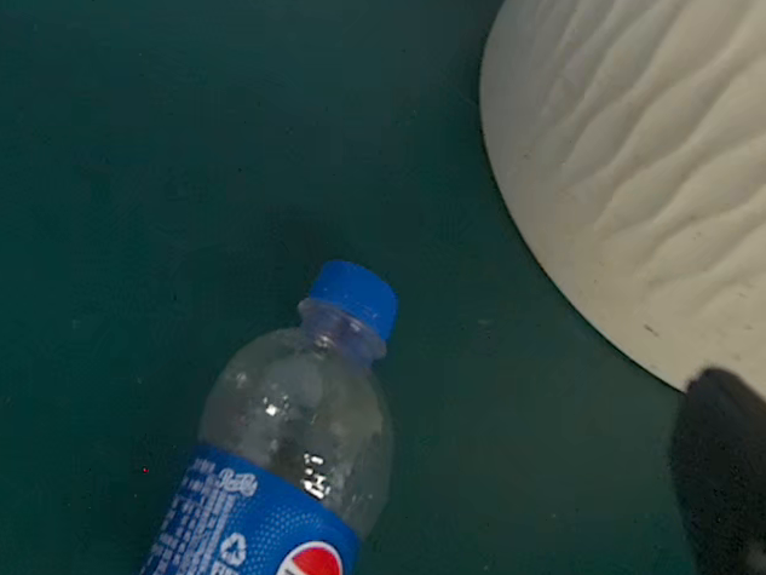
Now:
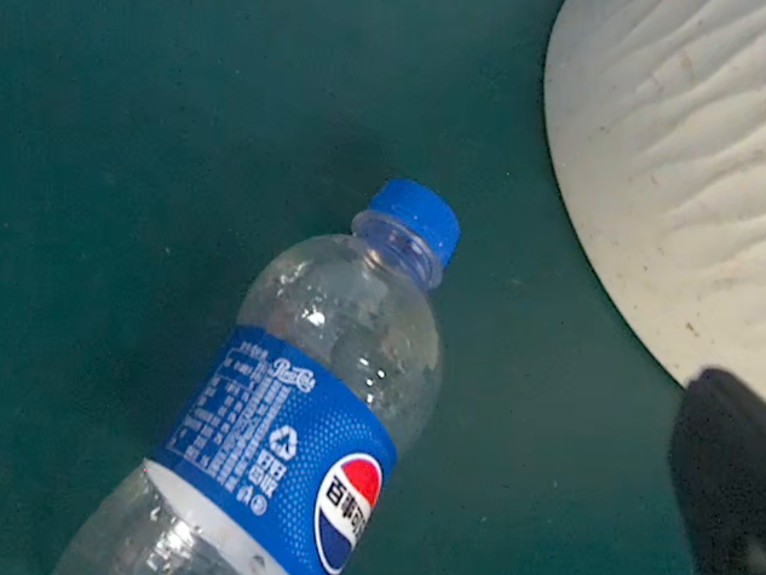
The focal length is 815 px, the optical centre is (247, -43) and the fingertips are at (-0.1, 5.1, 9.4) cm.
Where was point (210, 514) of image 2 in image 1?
out of view
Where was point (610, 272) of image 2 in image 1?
[571, 290]
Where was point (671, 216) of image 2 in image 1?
[596, 227]
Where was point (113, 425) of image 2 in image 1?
[104, 563]
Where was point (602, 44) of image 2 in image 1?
[508, 77]
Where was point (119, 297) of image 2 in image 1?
[98, 437]
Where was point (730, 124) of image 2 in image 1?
[609, 135]
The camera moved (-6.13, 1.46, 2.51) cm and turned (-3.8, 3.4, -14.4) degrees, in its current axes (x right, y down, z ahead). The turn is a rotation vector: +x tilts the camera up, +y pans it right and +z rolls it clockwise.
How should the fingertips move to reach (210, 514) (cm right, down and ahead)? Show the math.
Same point in image 1: out of view, so can't triangulate
Estimated depth ≈ 19.6 cm
Right of the camera ≈ -0.9 cm
Down from the camera ≈ 12.4 cm
From the fingertips = (right, down, depth) - fingertips = (-0.9, 12.4, 19.6) - (-0.1, 5.1, 9.4) = (-0.8, 7.3, 10.2) cm
Between the fingers? no
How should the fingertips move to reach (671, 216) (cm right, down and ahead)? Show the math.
Same point in image 1: (596, 227)
Lens distortion: small
Corrected for the turn = (596, 227) rotated by (3.8, -3.4, 14.4) degrees = (466, 232)
Disparity in x = 466 - 671 = -205 px
Pixels from centre = 466 - 247 = 219 px
Depth = (focal length · move right - pixels from centre · move ahead) / disparity = (815 · (-6.13) - 219 · 2.51) / (-205) = (-4995.95 - 549.69) / (-205) = -5545.64 / (-205) = 27.1 cm
Right of the camera ≈ 14.1 cm
Down from the camera ≈ 8.0 cm
From the fingertips = (right, down, depth) - fingertips = (14.1, 8.0, 27.1) - (-0.1, 5.1, 9.4) = (14.2, 2.9, 17.7) cm
Between the fingers? no
